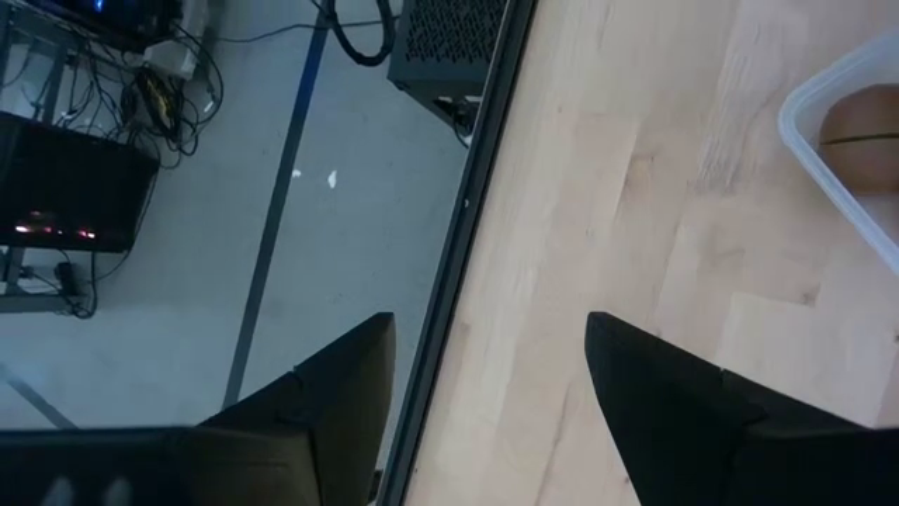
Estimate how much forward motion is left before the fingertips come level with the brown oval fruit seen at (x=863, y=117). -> Estimated 7.1 in.
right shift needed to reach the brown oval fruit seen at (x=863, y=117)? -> yep
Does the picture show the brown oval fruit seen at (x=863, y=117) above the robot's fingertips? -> Yep.
